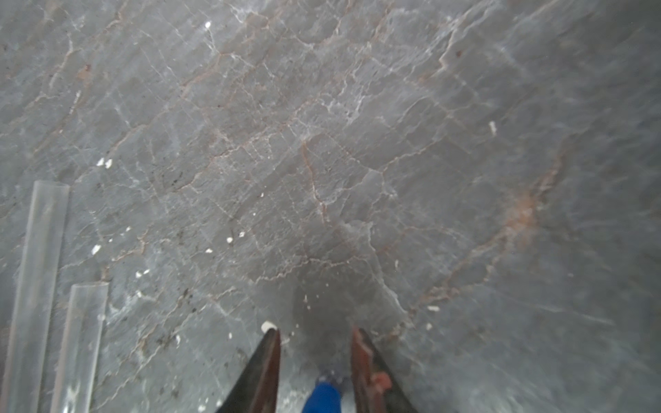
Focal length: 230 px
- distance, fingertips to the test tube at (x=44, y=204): 203 millimetres
